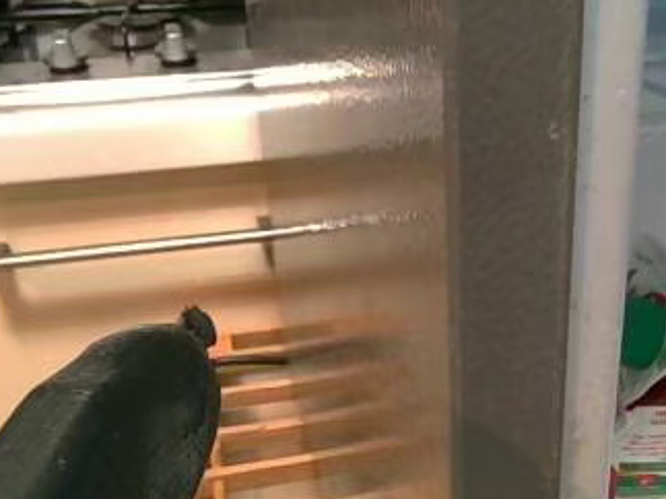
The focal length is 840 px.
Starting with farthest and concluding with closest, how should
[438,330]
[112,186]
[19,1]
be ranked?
[19,1], [112,186], [438,330]

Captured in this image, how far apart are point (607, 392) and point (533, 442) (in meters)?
0.017

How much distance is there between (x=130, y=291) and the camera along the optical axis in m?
0.635

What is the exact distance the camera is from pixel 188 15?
2.916 ft

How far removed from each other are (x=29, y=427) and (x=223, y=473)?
1.365 ft

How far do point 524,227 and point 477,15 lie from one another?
0.037 meters

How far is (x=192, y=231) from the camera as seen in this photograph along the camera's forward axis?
62.6 centimetres

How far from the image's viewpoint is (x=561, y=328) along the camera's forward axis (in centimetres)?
15.0

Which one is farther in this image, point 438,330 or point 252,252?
point 252,252

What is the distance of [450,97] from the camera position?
0.429 ft

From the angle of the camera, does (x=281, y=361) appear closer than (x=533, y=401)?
No

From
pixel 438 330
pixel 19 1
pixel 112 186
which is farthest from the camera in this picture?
pixel 19 1

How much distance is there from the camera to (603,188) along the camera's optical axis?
14.1cm

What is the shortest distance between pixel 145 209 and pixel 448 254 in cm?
49.5

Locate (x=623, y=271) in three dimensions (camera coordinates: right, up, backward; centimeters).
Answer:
(5.2, -0.4, -14.7)

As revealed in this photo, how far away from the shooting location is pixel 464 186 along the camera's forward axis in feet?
0.445

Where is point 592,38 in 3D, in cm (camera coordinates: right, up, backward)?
(4.1, 3.3, -13.1)

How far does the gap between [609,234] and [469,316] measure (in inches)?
1.12

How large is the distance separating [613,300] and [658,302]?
0.615 feet

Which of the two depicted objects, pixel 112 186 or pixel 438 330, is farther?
pixel 112 186

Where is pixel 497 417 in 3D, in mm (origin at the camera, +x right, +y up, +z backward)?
(31, -32, -155)

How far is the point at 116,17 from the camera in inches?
35.39

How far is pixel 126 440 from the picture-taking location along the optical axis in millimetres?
76
